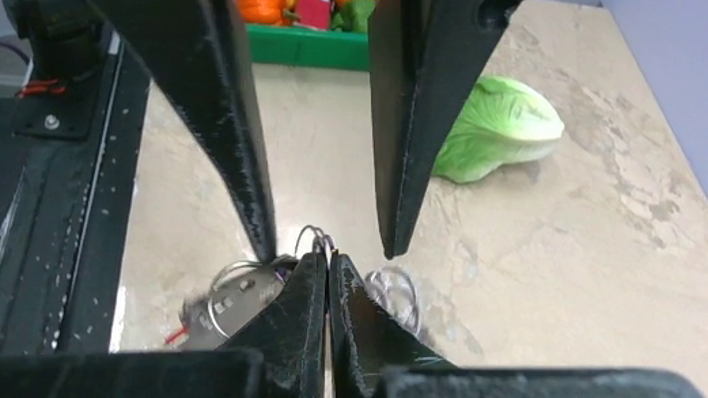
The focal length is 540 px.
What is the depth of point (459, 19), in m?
0.094
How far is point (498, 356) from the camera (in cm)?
51.3
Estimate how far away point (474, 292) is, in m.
0.546
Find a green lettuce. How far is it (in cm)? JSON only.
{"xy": [507, 124], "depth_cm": 57.7}
